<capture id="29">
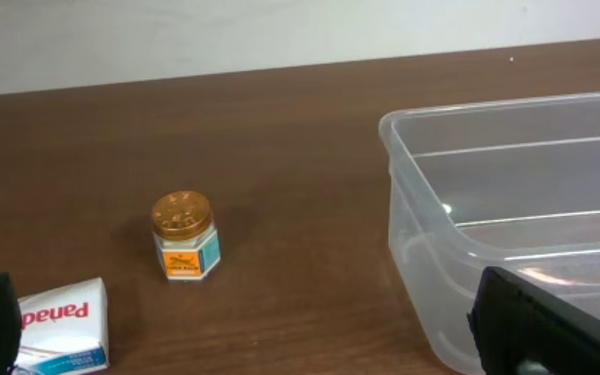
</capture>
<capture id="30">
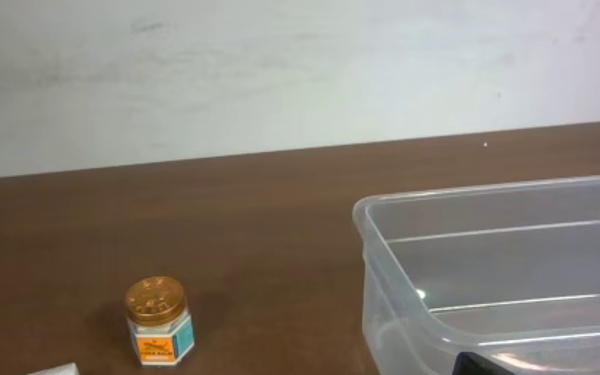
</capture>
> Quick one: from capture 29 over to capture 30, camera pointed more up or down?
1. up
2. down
1.
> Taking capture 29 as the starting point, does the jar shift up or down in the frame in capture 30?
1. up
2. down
2.
